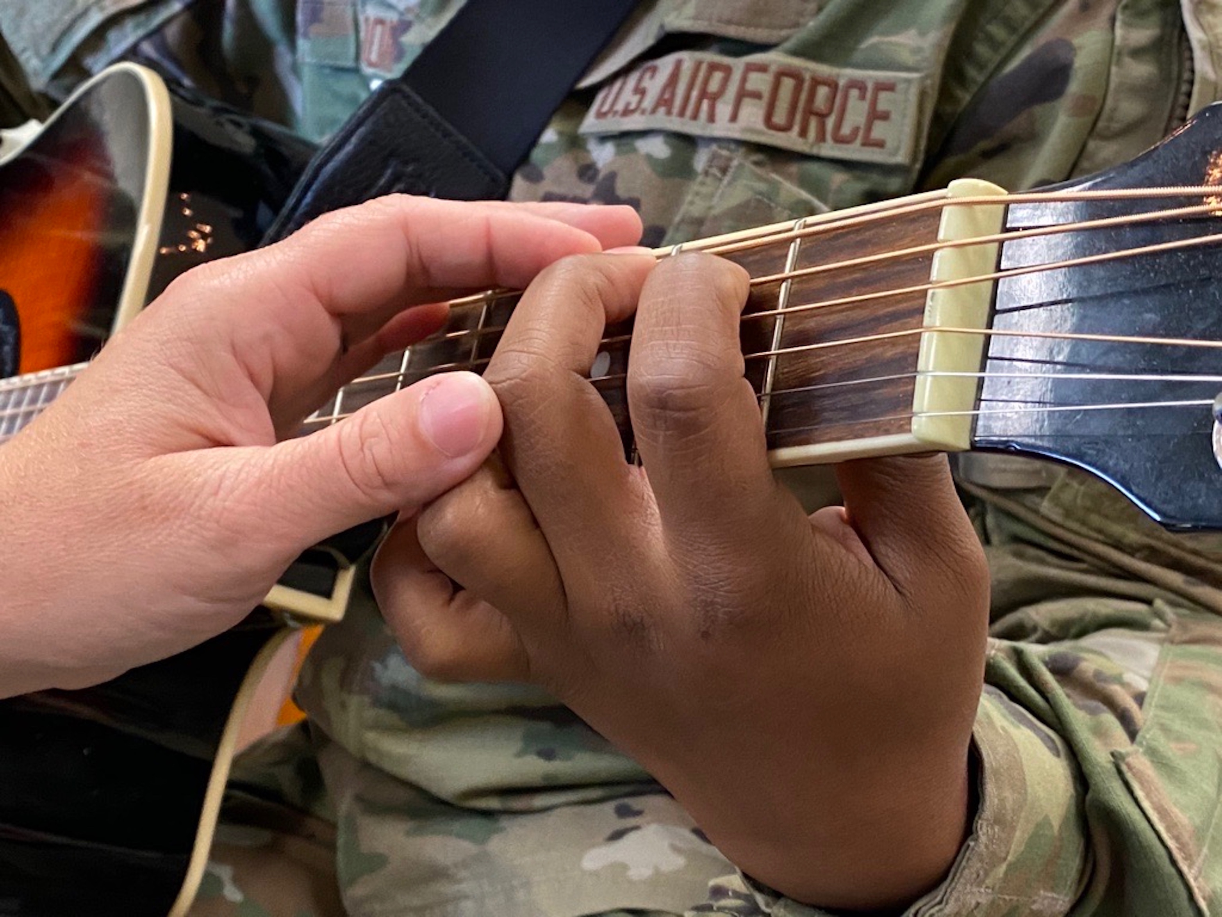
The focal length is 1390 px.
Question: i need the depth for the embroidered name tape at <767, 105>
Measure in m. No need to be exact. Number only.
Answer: 0.46

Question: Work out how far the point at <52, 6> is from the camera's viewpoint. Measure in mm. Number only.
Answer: 615

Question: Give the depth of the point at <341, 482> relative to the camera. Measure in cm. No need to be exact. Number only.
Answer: 33

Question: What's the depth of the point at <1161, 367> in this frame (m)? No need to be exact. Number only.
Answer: 0.28

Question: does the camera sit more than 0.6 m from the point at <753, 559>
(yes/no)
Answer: no

